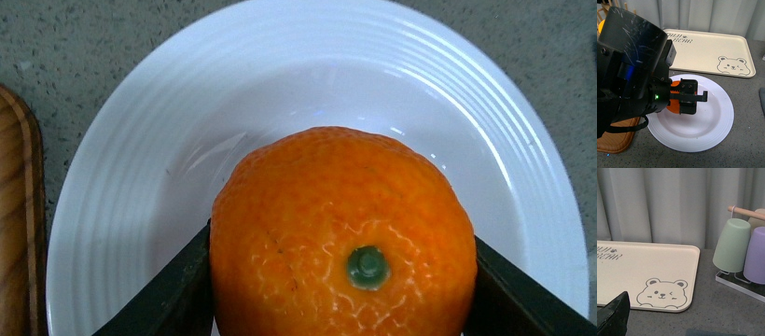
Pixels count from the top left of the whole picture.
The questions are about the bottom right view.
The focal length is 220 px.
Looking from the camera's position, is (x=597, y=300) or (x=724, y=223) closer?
(x=597, y=300)

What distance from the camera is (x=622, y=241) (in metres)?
0.735

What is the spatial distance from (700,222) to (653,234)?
0.167 metres

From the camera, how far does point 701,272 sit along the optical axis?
58.1cm

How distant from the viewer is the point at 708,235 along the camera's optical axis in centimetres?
70.1

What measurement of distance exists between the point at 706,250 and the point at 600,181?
1.238 ft

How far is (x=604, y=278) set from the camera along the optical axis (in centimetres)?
57.7

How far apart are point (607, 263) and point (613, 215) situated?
0.159m

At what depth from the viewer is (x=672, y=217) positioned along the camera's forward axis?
0.653 meters

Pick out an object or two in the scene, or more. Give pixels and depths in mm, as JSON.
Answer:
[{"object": "cup rack", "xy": [761, 296], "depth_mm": 477}]

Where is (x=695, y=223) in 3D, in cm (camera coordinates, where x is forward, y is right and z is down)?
(65.8, 4.5, -8.7)

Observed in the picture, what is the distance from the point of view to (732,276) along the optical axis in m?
0.540

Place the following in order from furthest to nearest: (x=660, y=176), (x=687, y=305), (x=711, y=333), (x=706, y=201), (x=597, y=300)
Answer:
(x=706, y=201) → (x=660, y=176) → (x=597, y=300) → (x=687, y=305) → (x=711, y=333)

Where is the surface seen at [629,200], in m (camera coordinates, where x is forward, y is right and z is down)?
(0.641, -0.149, -0.152)

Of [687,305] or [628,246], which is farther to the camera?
[628,246]

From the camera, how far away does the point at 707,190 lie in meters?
0.627

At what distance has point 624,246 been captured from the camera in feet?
2.349

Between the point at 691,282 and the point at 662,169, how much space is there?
312 millimetres
